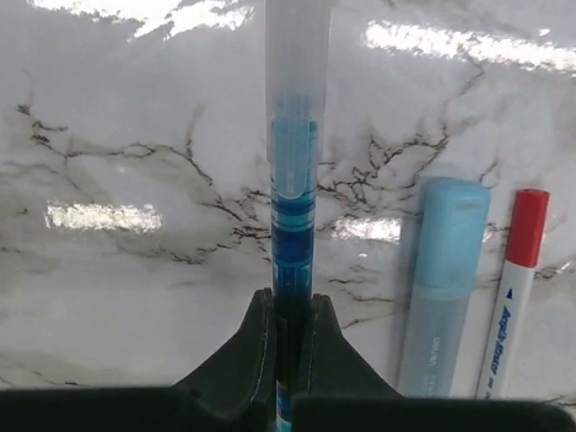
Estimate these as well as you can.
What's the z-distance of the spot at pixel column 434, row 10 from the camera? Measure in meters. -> The camera is 0.17 m from the spot at pixel column 434, row 10.
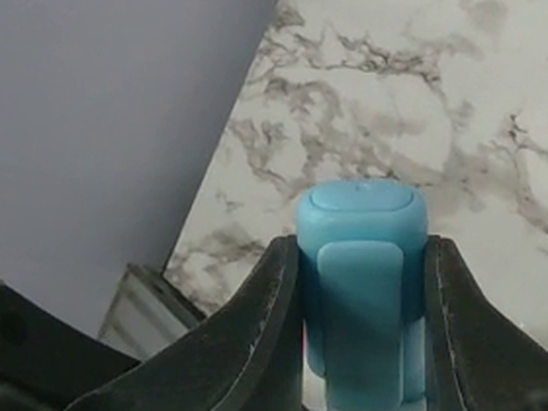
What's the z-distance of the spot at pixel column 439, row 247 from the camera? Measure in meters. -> The camera is 0.13 m from the spot at pixel column 439, row 247.
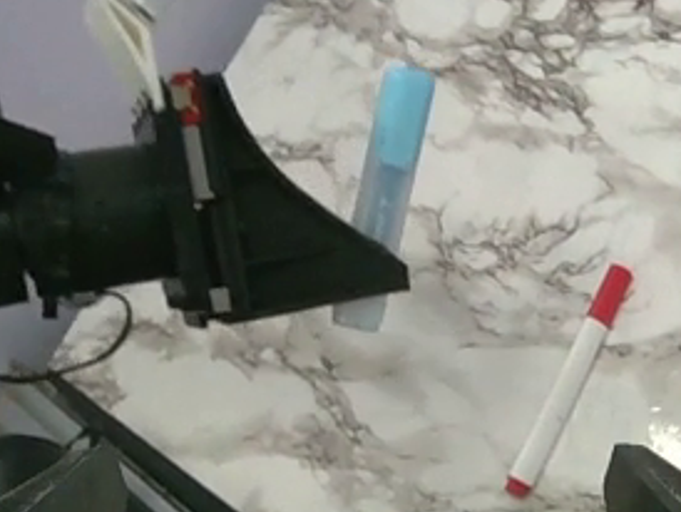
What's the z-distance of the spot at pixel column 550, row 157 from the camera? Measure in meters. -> The camera is 0.55 m from the spot at pixel column 550, row 157.
